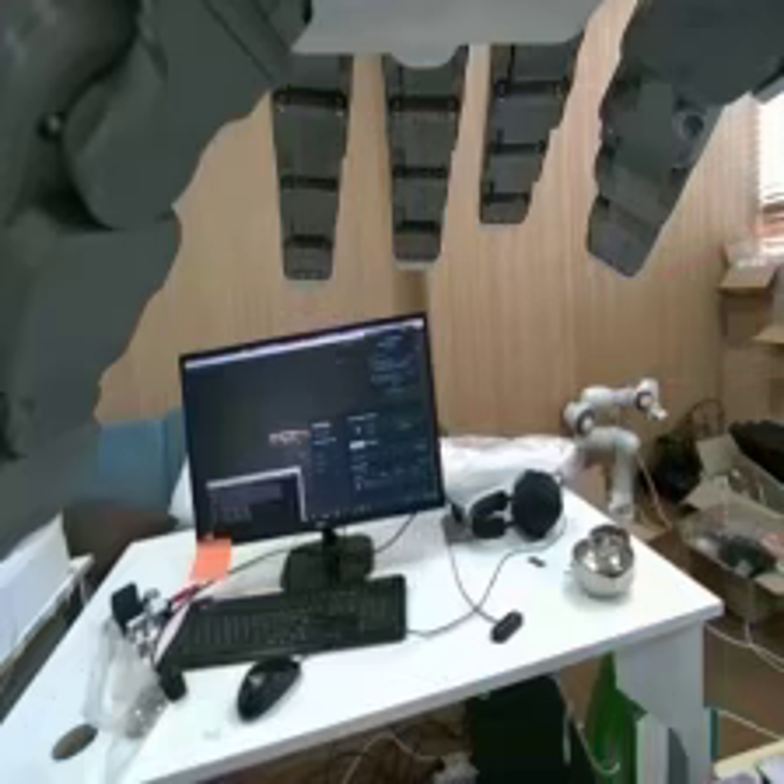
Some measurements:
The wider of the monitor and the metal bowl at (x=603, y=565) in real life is the monitor.
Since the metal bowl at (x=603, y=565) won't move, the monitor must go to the right in the image to meet it.
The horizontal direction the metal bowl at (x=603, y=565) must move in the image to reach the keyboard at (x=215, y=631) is left.
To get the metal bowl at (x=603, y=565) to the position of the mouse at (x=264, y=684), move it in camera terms 22in left, 4in down and 6in back.
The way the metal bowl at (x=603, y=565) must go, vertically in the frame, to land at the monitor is up.
